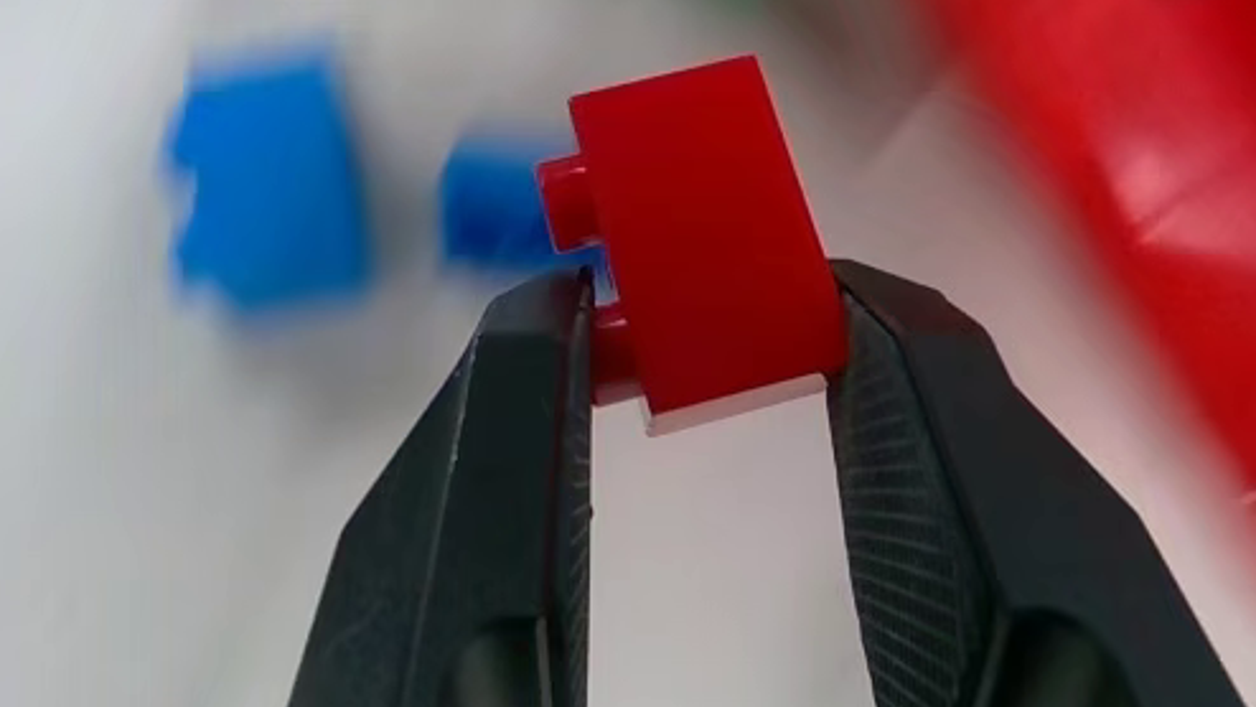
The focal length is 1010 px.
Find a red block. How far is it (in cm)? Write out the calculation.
Pixel: (703, 247)
Endpoints: (645, 79), (734, 413)
Span in pixels = √((734 - 645)² + (413 - 79)²) = 346 px
Real span ≈ 3.2 cm
Depth = focal length · real span / span in pixels = 1010 · 3.2 / 346 = 9.3 cm
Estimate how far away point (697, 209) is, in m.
0.09
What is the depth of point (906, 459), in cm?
7.1
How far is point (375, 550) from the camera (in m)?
0.06
